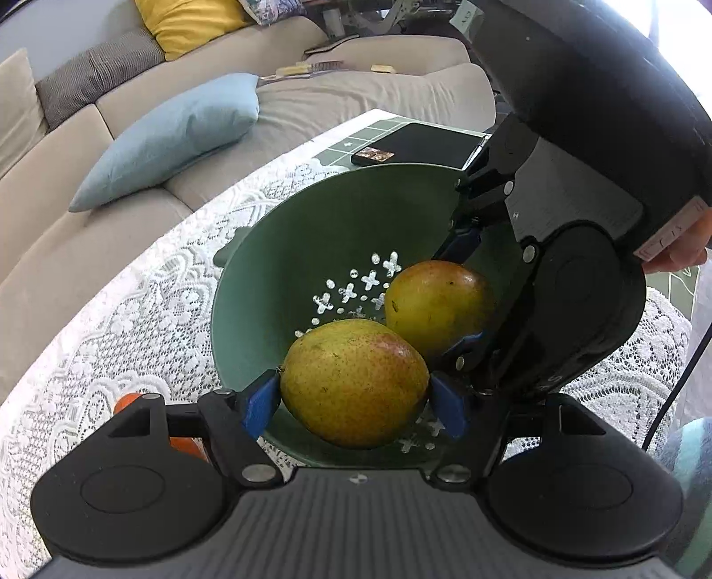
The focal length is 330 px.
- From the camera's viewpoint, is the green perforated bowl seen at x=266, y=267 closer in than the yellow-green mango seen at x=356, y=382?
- nope
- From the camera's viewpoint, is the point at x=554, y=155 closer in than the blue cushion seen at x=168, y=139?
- yep
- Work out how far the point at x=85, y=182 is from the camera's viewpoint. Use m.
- Somewhere near 0.480 metres.
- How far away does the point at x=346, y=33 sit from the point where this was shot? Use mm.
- 1182 millimetres.
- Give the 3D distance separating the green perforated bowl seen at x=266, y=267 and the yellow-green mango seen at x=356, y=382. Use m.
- 0.113 metres
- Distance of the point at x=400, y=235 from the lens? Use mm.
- Its depth is about 237 millimetres.
